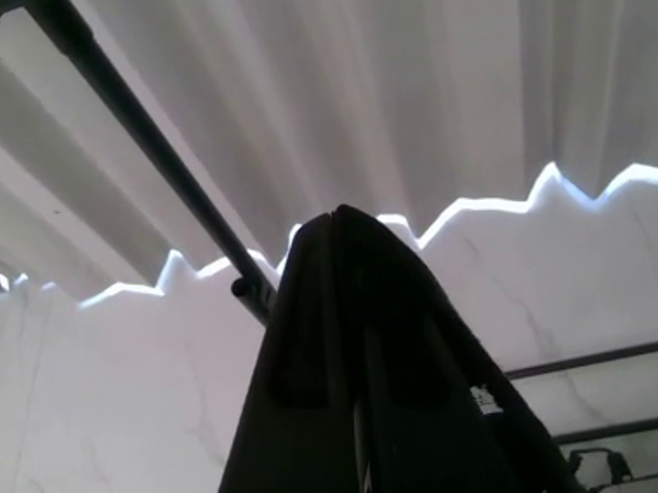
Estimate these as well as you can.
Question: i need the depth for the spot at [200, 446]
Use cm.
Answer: 128 centimetres

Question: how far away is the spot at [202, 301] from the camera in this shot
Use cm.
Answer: 145 centimetres

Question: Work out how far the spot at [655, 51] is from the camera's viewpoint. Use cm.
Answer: 105 centimetres

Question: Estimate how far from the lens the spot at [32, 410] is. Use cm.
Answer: 142 centimetres

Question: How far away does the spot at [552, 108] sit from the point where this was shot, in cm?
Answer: 118 centimetres

